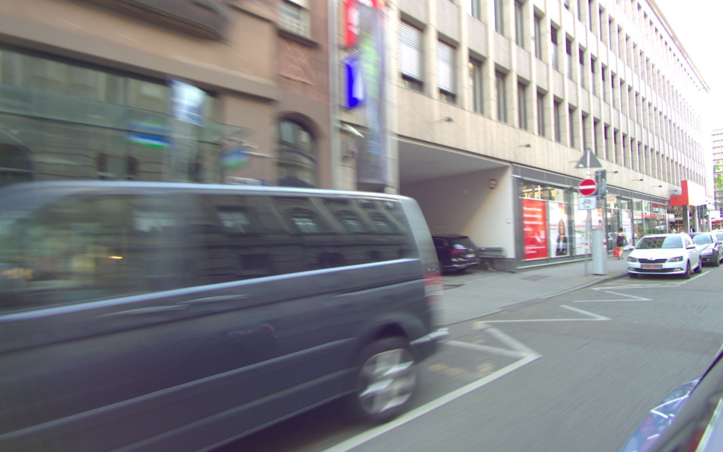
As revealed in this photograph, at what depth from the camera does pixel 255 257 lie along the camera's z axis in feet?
8.62

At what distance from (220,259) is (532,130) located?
1615 cm

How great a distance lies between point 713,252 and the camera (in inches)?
637

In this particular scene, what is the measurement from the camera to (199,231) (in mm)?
2426

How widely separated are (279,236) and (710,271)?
1743cm

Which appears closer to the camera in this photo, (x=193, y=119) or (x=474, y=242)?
(x=193, y=119)

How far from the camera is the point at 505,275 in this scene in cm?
1362

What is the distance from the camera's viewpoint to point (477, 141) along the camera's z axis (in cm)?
1296

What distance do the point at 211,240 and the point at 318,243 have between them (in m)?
0.79

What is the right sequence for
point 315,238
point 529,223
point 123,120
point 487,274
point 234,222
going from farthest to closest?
point 529,223, point 487,274, point 123,120, point 315,238, point 234,222

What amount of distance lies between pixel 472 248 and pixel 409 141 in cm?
518

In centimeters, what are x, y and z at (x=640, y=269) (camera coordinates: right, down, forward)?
(955, 142, 1313)

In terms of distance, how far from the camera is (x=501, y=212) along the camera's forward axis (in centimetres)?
1497

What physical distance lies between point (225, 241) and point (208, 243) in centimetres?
11

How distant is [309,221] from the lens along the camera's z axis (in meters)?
2.93

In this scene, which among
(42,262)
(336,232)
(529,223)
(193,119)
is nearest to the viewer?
(42,262)

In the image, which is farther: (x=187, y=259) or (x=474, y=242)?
(x=474, y=242)

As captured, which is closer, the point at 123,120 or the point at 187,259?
the point at 187,259

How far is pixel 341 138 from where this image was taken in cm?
932

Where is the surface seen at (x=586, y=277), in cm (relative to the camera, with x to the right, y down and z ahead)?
(758, 167, 1292)

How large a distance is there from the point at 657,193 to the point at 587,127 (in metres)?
12.9

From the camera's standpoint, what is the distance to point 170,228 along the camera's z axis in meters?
2.28

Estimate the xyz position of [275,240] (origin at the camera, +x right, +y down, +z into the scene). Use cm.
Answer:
(-62, 10, 273)
